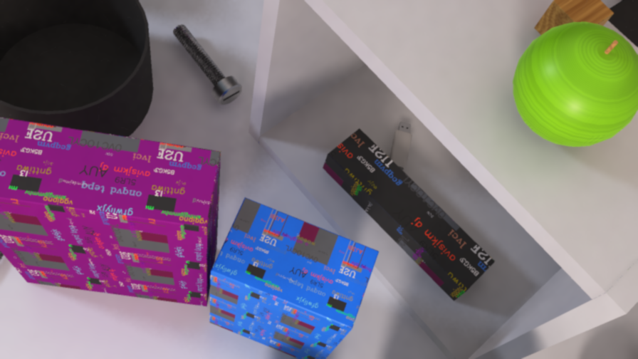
Query: Is the bolt @ 221,84 nearer the camera than the box @ 288,282, or is it the reverse?
Result: The box
Query: Using depth, how far is the bolt @ 221,84 from the box @ 288,282? Round it.
Result: 11 inches
Query: Let me know the depth of the surface at 238,226. Round it.
Result: 20 inches
Query: Looking at this photo, what's the depth of the surface at 349,62? Round it.
Result: 29 inches
Query: Verify: the surface at 413,44 has smaller depth from the camera than the surface at 382,105.
Result: Yes
Query: I'm checking: the surface at 135,179 further than 30 inches from the camera?
Result: No
Query: Need depth of the surface at 255,266 from the camera. Round it.
Result: 20 inches
